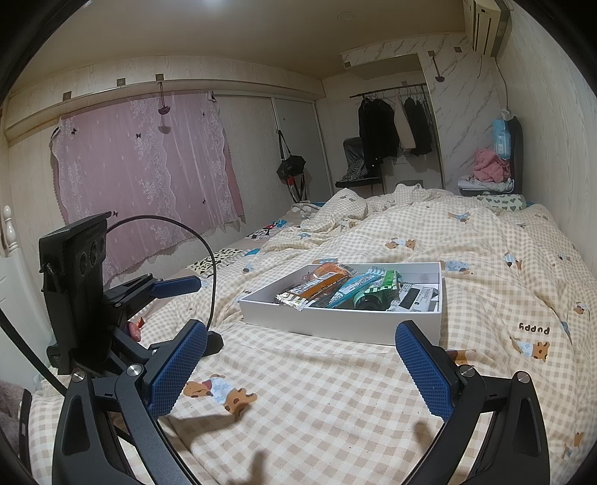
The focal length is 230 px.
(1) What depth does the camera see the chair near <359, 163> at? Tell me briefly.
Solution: The range from the camera to the chair near <359, 163> is 240.8 cm.
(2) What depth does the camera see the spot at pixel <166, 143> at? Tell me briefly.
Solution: The range from the camera to the spot at pixel <166, 143> is 129.0 cm.
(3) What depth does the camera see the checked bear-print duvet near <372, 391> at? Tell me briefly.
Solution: The range from the camera to the checked bear-print duvet near <372, 391> is 15.4 cm.
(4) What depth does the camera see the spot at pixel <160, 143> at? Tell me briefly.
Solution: The range from the camera to the spot at pixel <160, 143> is 125.7 cm.
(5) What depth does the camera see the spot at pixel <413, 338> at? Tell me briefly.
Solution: The range from the camera to the spot at pixel <413, 338> is 8.3 cm.
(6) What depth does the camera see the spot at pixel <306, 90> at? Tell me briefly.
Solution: The range from the camera to the spot at pixel <306, 90> is 216.6 cm.
